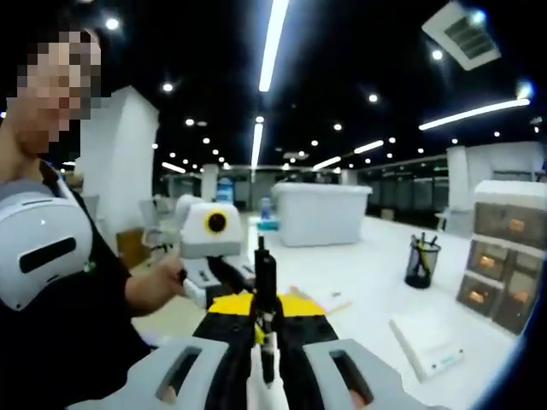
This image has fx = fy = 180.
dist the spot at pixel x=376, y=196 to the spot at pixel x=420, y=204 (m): 1.6
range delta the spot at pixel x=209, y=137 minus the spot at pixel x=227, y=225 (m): 4.5
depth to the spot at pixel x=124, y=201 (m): 1.8
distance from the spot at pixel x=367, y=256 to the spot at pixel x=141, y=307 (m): 0.6
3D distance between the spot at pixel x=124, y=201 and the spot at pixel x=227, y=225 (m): 2.3
